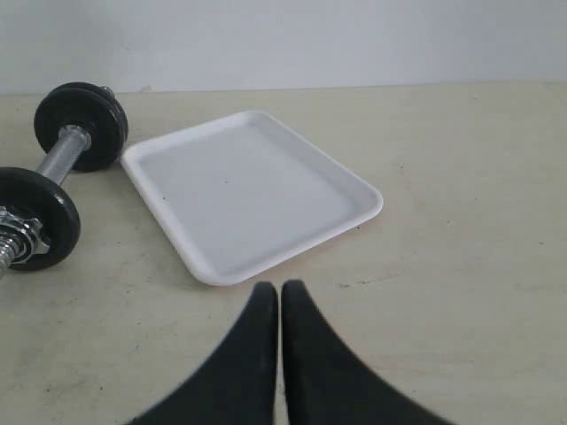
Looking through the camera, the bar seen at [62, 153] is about 17 inches away.
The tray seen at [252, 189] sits 18 inches from the camera.
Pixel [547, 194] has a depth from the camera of 17 inches.
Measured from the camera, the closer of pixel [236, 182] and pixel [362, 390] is pixel [362, 390].
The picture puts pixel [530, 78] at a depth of 25 inches.
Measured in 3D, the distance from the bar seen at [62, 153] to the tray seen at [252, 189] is 7 inches.
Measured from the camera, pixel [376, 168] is 19 inches away.
